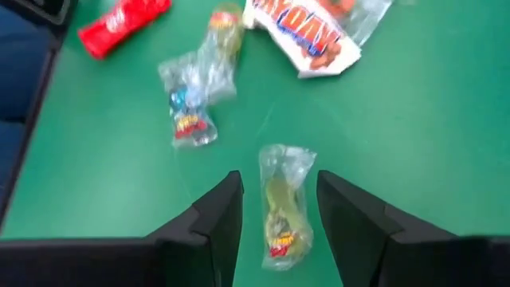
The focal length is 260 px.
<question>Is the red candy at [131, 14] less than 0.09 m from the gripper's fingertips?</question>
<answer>Nope</answer>
